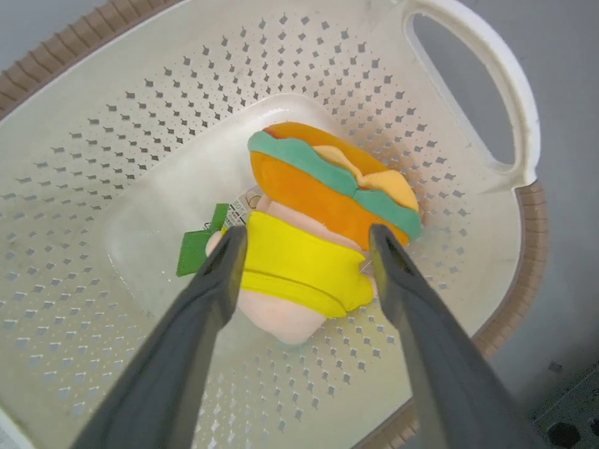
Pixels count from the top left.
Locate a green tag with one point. (193,249)
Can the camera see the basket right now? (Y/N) Y.
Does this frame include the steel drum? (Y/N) N.
